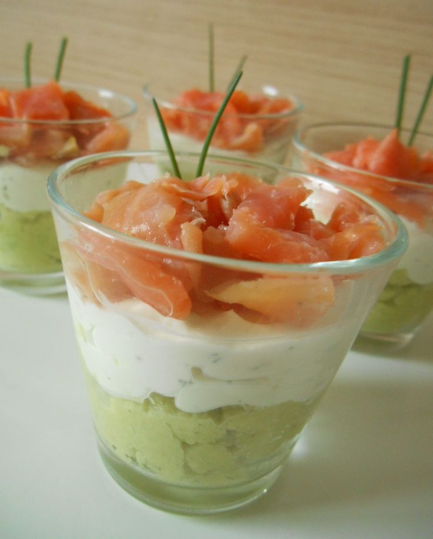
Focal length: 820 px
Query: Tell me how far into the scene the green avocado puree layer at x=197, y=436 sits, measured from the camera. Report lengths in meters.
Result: 0.187 m
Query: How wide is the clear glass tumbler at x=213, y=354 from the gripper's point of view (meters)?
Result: 0.081 m
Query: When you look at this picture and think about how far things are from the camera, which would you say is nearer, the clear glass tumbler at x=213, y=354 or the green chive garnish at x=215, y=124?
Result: the clear glass tumbler
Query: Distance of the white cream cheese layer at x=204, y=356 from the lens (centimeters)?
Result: 17.5 cm
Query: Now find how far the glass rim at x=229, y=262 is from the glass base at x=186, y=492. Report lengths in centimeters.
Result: 6.6 cm
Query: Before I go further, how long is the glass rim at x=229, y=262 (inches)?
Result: 3.1 in
